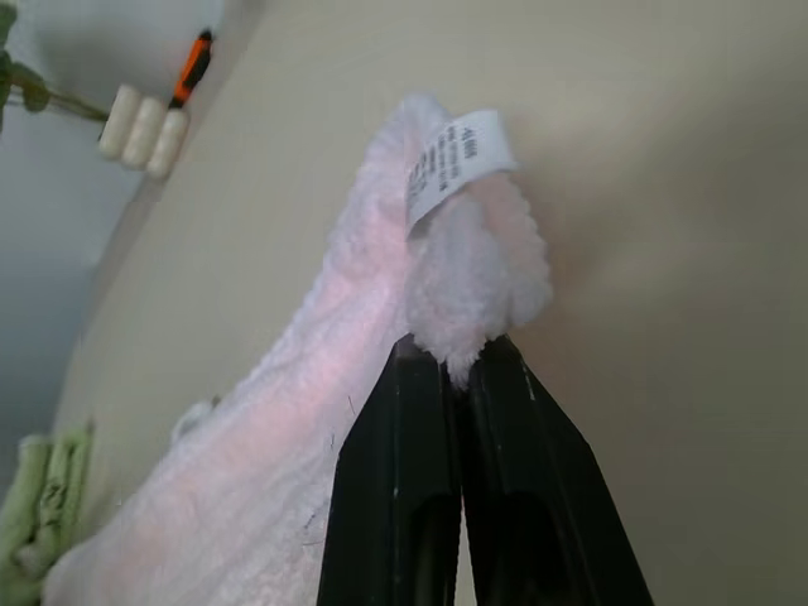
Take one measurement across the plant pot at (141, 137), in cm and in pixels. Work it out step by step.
Real span ≈ 9.3 cm
Edges: (129, 167), (158, 99)
Span in the image = sqrt((158 - 129)^2 + (167 - 99)^2) = 74 px
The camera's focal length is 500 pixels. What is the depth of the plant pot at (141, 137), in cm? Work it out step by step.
Depth = focal length * real span / span in the image = 500 * 9.3 / 74 = 62.8 cm
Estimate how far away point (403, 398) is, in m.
0.067
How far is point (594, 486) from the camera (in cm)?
6.1
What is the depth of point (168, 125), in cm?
60.8
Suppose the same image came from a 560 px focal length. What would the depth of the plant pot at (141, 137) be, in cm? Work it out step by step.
Depth = focal length * real span / span in the image = 560 * 9.3 / 74 = 70.4 cm
